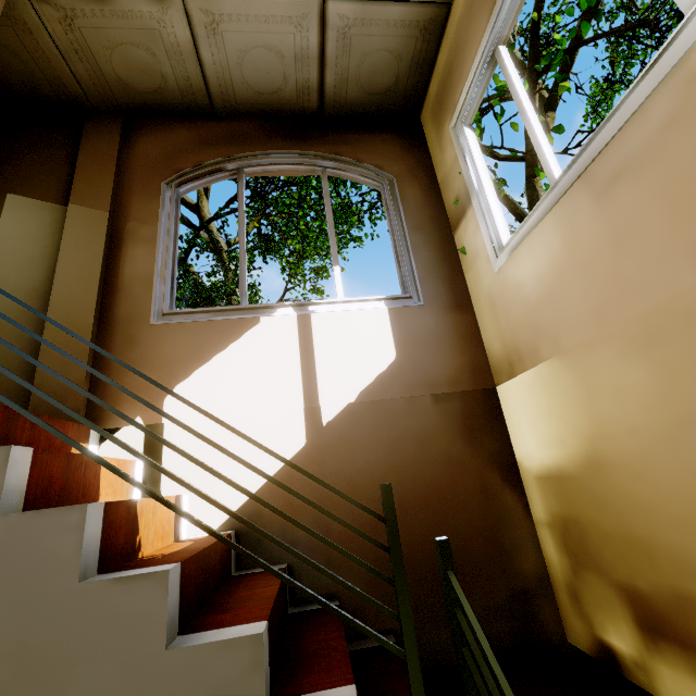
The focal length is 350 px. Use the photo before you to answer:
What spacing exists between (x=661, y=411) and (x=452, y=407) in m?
1.20

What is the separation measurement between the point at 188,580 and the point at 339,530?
1011mm

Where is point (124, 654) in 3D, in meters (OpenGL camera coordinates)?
(-0.66, -0.91, -1.03)

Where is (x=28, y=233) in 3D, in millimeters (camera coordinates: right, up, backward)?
(-2409, 866, -2627)

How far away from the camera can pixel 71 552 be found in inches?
43.7

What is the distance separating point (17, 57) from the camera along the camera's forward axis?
104 inches

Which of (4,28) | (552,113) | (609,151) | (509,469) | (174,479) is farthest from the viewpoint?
(552,113)

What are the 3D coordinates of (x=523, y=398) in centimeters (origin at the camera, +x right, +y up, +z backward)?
(111, -32, -221)

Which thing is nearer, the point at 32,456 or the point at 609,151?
the point at 32,456

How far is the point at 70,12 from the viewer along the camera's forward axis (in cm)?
244

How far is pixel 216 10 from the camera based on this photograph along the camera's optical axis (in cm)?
253

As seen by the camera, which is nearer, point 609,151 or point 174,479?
point 174,479

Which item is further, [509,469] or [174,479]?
[509,469]

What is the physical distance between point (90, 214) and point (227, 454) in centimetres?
250

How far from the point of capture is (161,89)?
9.75ft

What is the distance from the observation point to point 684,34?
1.16 metres

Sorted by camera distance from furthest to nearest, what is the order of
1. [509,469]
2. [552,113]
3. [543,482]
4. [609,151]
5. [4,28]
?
[552,113] → [4,28] → [509,469] → [543,482] → [609,151]

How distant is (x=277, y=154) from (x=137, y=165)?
1183 mm

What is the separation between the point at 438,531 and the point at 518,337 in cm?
130

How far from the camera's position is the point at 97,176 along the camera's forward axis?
281cm

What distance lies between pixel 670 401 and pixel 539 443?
86 cm

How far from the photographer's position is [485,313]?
2.57 metres

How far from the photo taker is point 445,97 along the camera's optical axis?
9.55ft
